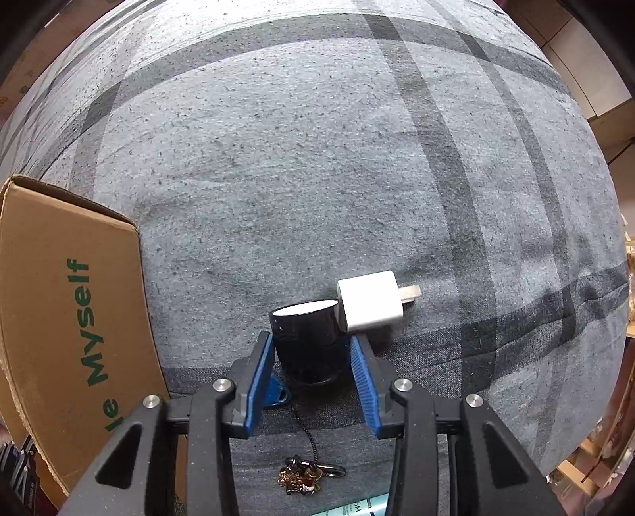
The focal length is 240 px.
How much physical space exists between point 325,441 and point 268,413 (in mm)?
43

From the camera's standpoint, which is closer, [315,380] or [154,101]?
[315,380]

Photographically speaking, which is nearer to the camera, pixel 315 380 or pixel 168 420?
pixel 168 420

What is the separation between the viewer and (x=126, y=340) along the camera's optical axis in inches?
4.44

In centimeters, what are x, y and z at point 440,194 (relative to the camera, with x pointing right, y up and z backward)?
(8.1, 5.2, -13.4)

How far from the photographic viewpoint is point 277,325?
11.5 centimetres

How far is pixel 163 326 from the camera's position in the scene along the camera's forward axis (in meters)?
0.141

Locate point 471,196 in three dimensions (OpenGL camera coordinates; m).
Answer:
(0.107, 0.053, -0.133)

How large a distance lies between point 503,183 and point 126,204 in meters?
0.284

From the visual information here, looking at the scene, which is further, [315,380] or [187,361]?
[187,361]

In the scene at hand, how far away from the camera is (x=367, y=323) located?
116 millimetres

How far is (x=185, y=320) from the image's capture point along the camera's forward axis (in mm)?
139

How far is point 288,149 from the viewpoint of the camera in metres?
0.138

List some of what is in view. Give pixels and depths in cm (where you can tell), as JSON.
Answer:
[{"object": "blue key fob", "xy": [276, 393], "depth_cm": 13.4}, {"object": "white plug adapter", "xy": [373, 302], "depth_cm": 11.7}, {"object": "charm", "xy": [300, 476], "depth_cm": 13.4}, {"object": "black cylinder", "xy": [308, 343], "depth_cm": 11.2}, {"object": "pale blue tube", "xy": [357, 508]}]

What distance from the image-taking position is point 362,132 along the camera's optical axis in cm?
13.6

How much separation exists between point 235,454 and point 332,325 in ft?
0.423

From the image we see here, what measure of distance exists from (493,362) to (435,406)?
0.104 metres

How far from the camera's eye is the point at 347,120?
136mm
